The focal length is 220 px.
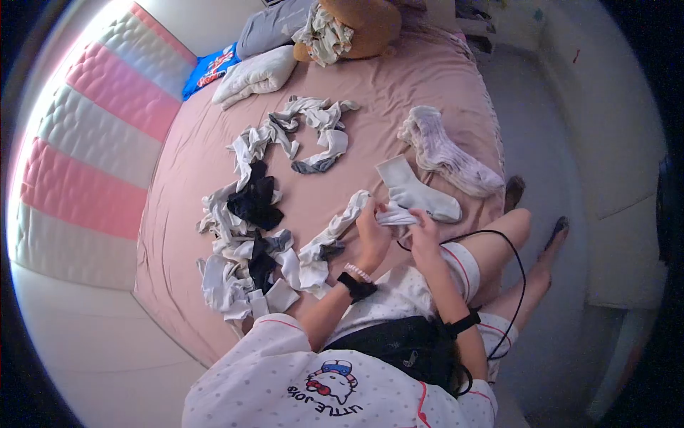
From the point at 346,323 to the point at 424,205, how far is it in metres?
0.314

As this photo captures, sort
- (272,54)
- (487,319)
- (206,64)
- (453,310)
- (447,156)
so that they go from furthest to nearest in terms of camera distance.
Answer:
1. (206,64)
2. (272,54)
3. (447,156)
4. (487,319)
5. (453,310)

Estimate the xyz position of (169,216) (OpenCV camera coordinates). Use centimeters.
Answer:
(-82.9, 2.7, 82.8)

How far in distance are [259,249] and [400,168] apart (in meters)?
0.432

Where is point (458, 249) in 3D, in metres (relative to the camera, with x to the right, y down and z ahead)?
(0.236, 0.077, 0.388)

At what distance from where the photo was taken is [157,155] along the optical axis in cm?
101.4

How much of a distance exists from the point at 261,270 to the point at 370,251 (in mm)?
332

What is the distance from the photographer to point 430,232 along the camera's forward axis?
381mm

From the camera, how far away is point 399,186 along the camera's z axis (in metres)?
0.517

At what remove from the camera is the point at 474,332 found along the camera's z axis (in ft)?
0.924

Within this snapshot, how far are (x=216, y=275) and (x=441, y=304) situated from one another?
0.605 m

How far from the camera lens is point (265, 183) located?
0.658 m

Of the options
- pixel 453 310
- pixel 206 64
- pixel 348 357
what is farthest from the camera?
pixel 206 64

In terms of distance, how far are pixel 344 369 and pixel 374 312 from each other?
0.632ft

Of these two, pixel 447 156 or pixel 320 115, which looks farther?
pixel 320 115

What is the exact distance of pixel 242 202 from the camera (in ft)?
2.065

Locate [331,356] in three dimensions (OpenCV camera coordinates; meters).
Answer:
(-0.011, 0.173, 0.219)

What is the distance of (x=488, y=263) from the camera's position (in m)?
0.362

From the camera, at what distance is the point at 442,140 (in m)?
0.469

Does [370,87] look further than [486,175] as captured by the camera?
Yes

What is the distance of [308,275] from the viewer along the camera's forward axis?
527mm

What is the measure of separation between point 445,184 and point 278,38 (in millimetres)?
952

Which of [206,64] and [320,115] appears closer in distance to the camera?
[320,115]
